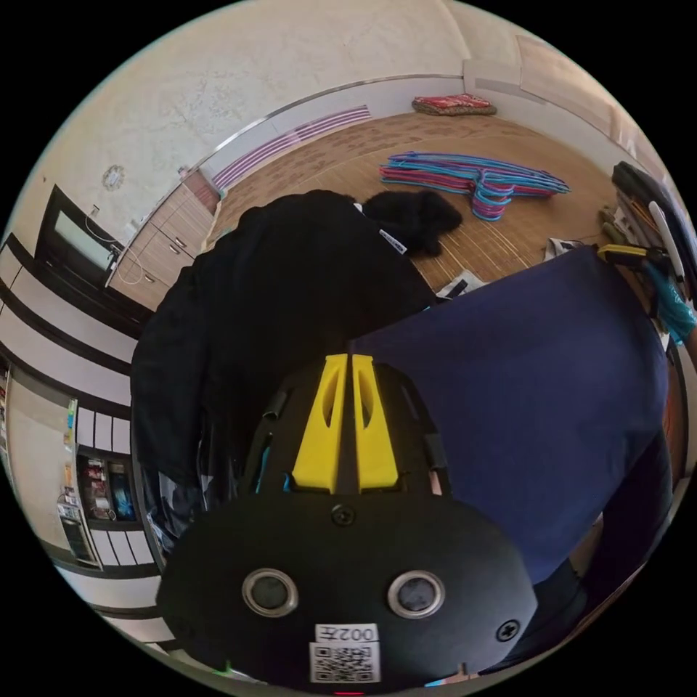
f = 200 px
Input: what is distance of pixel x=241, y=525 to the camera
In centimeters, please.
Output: I'd say 4.0 cm.
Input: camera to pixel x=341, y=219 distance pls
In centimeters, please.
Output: Somewhere near 26.3 cm.
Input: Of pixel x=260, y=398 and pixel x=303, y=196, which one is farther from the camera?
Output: Looks like pixel x=303, y=196.
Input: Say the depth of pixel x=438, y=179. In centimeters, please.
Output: I'd say 37.6 cm.
